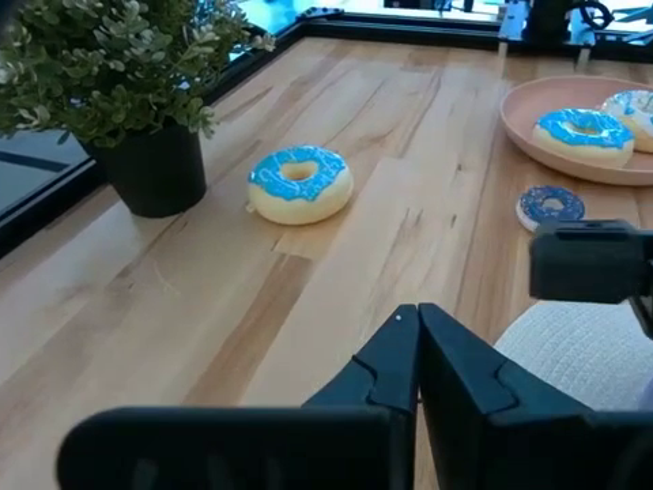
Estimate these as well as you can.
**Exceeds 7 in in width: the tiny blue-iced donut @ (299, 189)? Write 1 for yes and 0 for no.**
0

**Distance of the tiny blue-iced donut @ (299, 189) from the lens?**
12.7 in

